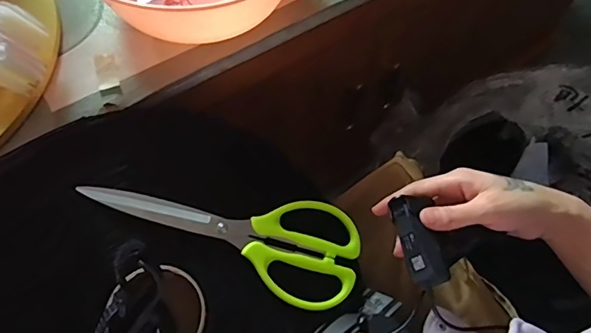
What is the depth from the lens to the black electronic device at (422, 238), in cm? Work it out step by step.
Opposite edges: (405, 195), (431, 289)
Actual size across the view: about 8.3 cm
Apparent size = sqrt((431 - 405)^2 + (289 - 195)^2) = 98 px
Focal length: about 460 px
Distance from the camera = focal length * actual size / apparent size = 460 * 8.3 / 98 = 39.0 cm
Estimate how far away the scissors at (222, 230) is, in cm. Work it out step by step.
Opposite edges: (76, 191), (340, 209)
Actual size across the view: about 23.6 cm
Apparent size = sqrt((340 - 76)^2 + (209 - 191)^2) = 265 px
Distance from the camera = focal length * actual size / apparent size = 460 * 23.6 / 265 = 41.0 cm
